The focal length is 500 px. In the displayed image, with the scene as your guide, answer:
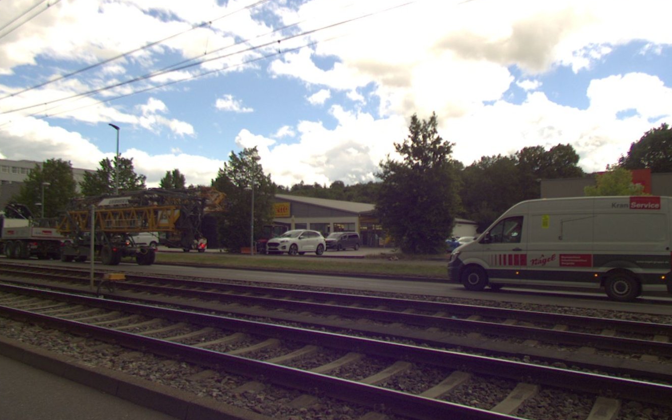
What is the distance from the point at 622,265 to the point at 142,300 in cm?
1071

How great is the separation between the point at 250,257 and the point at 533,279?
68.7 ft

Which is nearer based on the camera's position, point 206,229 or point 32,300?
point 32,300

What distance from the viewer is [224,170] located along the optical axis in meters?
35.5

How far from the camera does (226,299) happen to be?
34.1 feet

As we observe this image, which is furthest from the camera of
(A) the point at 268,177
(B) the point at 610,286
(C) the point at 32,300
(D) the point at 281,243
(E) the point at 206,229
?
(A) the point at 268,177

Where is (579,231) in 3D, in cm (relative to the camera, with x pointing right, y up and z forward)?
(605, -52, 1230)

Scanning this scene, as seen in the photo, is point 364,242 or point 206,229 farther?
point 364,242

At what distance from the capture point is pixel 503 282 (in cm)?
1322

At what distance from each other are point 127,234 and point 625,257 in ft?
72.5

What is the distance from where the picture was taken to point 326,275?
20.5m

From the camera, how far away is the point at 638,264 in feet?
37.5

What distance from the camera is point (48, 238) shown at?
30.5 m

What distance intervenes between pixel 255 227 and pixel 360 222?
28270 mm

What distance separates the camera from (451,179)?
25503mm

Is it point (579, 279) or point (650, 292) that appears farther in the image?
point (579, 279)

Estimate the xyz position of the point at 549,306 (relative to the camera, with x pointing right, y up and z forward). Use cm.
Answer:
(446, -194, 1033)

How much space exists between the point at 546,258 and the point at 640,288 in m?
2.14

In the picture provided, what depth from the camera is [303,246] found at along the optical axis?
32137 millimetres

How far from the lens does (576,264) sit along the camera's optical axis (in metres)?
12.2

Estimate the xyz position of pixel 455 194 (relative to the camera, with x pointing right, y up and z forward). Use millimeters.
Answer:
(6265, 756, 26128)

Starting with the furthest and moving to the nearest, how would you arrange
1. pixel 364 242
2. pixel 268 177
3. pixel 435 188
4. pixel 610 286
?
1. pixel 364 242
2. pixel 268 177
3. pixel 435 188
4. pixel 610 286

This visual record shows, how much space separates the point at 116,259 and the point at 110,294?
15.2 metres
